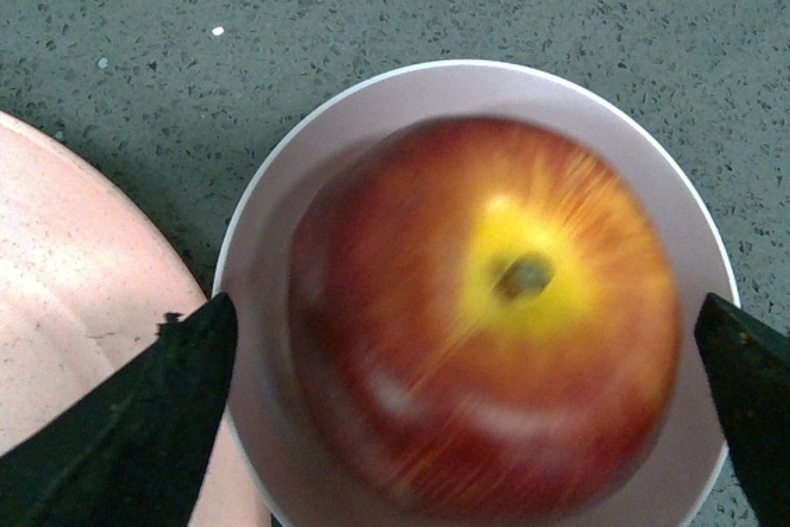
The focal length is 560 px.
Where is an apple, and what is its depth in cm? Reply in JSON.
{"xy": [484, 319], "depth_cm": 8.9}
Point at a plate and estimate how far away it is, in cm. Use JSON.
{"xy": [73, 277], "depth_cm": 13.7}
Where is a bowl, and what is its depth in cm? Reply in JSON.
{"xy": [334, 515], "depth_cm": 10.8}
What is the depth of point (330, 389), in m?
0.09
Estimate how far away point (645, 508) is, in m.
0.11
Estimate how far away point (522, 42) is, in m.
0.20
